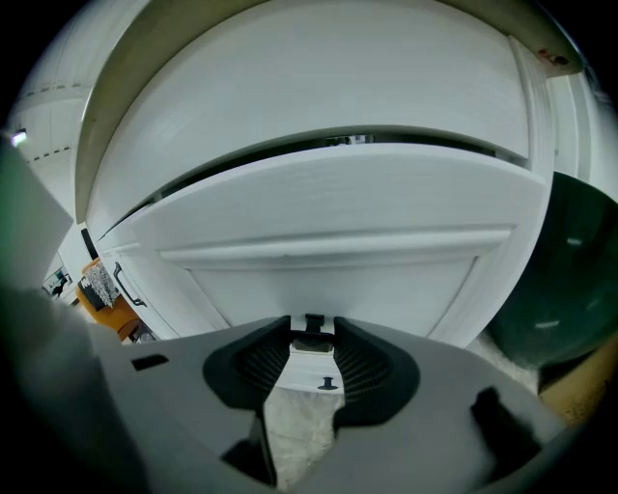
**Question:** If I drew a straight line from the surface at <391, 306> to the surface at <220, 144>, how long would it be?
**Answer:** 142 mm or so.

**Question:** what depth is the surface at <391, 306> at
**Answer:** About 95 mm.

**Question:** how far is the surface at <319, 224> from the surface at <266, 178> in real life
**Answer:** Best guess: 34 mm.

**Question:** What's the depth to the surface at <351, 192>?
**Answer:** About 66 mm from the camera.

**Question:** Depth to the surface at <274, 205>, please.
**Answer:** Depth: 72 mm.

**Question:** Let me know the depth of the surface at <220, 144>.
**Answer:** Close to 53 mm.

